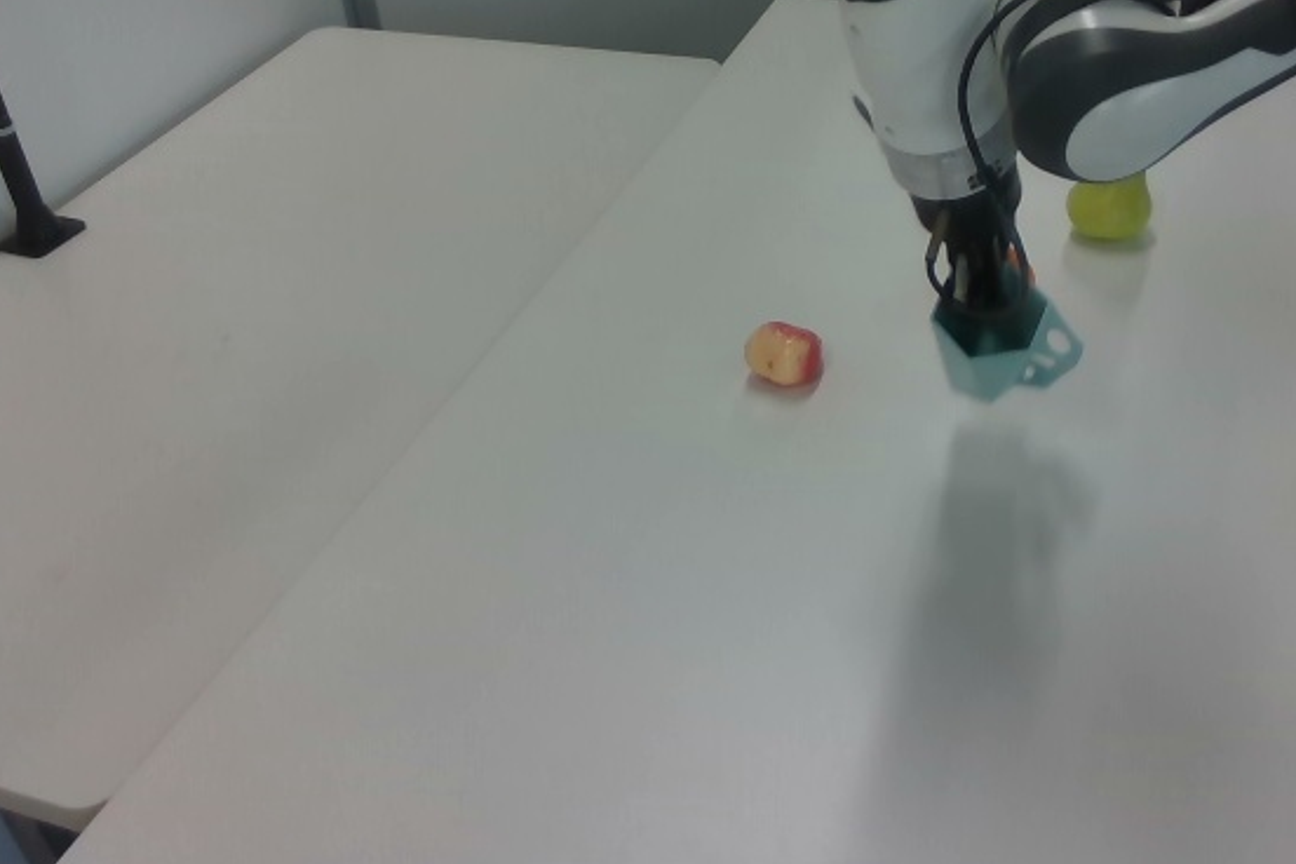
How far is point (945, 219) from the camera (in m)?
0.964
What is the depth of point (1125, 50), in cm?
75.6
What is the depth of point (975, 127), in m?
0.883
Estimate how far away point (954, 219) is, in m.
0.960
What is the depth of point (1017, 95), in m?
0.803
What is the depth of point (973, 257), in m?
0.989
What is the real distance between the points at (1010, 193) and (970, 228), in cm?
3.5
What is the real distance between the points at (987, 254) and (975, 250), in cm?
2.9
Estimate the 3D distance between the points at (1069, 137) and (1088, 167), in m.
0.024
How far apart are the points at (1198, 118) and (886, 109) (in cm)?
18.8
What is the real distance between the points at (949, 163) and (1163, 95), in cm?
16.6
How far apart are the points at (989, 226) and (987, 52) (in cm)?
15.0
